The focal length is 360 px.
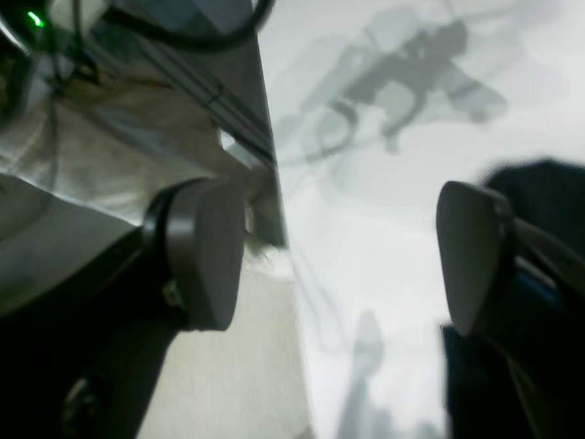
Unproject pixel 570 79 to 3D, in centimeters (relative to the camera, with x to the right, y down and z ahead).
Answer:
(23.6, -11.9, 28.0)

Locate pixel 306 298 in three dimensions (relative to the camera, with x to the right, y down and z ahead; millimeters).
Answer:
(14, 75, 342)

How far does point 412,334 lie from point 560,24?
12.09 inches

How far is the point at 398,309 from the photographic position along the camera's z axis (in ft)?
0.967

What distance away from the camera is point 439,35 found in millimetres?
363

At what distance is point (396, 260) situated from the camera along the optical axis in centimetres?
30.9

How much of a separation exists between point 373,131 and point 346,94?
0.209 ft

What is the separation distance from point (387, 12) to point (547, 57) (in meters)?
0.189

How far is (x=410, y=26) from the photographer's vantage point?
15.22 inches

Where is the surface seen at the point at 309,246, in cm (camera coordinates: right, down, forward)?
(1.8, 2.7, 35.9)

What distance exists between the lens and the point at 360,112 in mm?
384

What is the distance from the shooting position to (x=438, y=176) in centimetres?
31.5

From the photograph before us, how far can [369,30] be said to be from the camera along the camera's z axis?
415 millimetres

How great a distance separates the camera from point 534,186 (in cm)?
26.9

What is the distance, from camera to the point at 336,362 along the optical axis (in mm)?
307

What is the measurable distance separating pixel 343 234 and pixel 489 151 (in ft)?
0.493

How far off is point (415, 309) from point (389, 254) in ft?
0.174

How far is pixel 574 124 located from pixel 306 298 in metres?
0.273

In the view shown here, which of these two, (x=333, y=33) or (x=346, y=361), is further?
(x=333, y=33)

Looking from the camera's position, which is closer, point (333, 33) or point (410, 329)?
point (410, 329)
